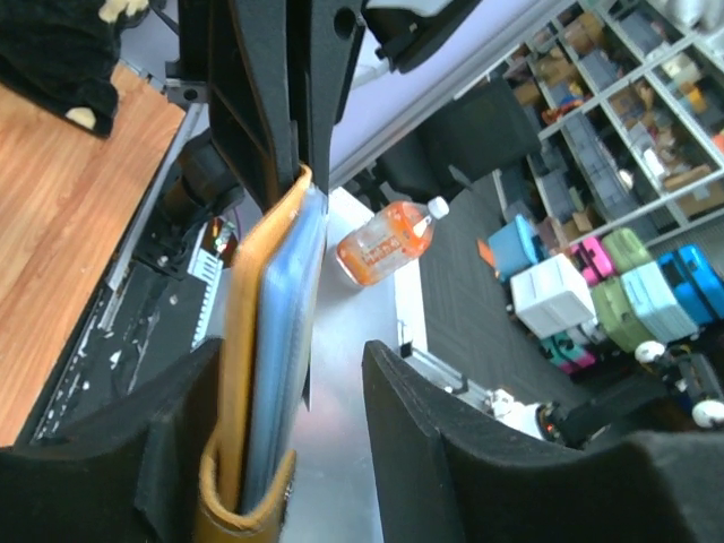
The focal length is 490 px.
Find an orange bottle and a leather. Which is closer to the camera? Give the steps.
Orange bottle: pixel (389, 242), depth ~ 80.2 cm
Leather: pixel (243, 355), depth ~ 9.4 cm
Comparison: 9.4 < 80.2
Answer: leather
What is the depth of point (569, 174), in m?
4.564
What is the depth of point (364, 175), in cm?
265.3
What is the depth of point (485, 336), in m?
3.195
